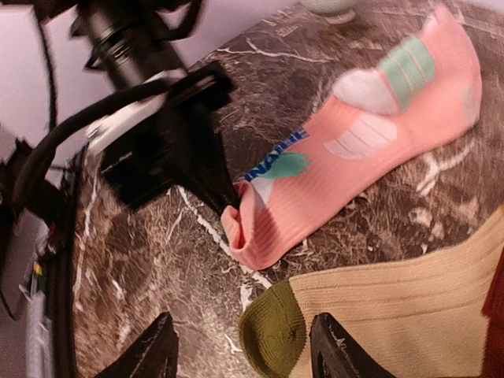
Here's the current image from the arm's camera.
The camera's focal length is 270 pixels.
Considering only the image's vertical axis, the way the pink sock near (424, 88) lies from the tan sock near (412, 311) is up.
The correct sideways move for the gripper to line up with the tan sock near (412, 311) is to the right.
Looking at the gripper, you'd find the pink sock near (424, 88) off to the right in this shot.
